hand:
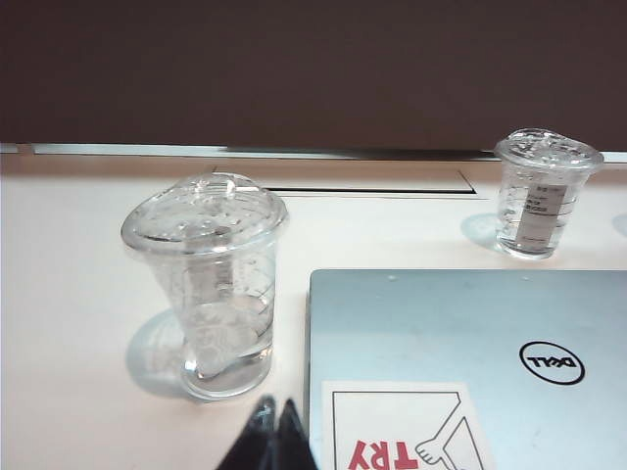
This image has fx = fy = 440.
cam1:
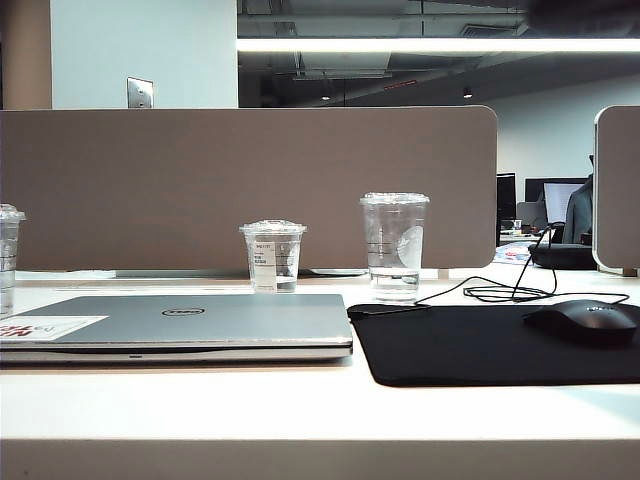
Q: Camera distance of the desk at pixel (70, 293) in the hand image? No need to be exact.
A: Roughly 40 centimeters.
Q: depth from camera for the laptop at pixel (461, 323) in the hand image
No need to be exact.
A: Roughly 34 centimeters.
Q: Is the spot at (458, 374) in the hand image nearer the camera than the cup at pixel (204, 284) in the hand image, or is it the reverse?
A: The cup at pixel (204, 284) in the hand image.
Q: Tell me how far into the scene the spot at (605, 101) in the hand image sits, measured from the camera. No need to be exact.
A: Roughly 68 centimeters.
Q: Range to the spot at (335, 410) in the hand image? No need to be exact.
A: Roughly 26 centimeters.
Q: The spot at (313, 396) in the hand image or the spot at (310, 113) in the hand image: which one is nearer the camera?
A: The spot at (313, 396) in the hand image.
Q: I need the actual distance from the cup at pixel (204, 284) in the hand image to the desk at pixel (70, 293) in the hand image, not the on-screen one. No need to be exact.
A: Roughly 22 centimeters.
